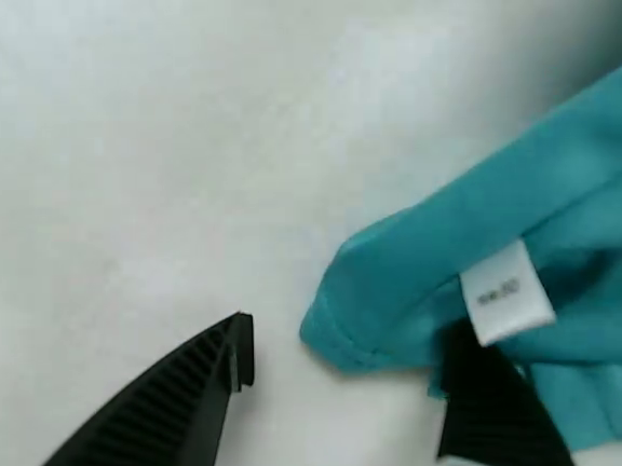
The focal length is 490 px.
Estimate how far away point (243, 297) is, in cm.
14.4
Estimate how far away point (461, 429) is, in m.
0.088
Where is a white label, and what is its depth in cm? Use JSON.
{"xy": [505, 293], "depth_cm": 10.3}
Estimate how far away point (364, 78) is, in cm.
12.5
